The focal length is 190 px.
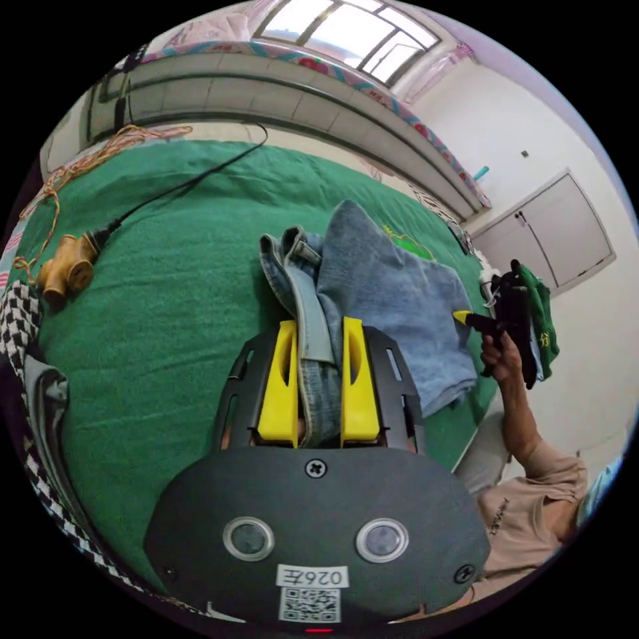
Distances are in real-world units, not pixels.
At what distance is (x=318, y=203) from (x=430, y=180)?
1627mm

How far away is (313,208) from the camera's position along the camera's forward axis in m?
0.30

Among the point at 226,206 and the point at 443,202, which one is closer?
the point at 226,206

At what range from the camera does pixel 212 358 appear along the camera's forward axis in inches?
6.19

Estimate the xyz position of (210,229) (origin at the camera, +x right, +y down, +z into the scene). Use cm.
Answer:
(-14.3, -12.1, 19.6)

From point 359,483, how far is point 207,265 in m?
0.23

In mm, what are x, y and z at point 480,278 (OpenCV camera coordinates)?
(751, -221, 691)

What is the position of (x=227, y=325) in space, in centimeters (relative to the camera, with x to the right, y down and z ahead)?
(-9.4, 0.0, 17.3)

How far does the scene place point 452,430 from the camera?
10.97 inches

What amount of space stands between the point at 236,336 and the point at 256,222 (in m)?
0.17

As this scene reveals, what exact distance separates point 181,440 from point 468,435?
52.4 cm

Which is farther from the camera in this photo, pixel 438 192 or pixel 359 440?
pixel 438 192

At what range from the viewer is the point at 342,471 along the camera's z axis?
4.5 cm

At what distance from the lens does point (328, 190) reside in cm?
32.7

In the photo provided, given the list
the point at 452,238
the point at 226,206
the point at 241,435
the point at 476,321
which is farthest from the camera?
the point at 452,238

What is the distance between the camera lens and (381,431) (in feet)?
0.21

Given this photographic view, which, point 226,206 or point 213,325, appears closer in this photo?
point 213,325

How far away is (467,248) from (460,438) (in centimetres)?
92.7

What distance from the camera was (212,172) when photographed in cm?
21.1

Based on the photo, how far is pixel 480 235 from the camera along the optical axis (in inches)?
69.17

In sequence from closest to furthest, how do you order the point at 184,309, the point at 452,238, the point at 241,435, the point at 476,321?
the point at 241,435
the point at 184,309
the point at 476,321
the point at 452,238

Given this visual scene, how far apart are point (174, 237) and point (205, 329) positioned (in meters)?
0.13

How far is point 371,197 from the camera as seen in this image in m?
0.40
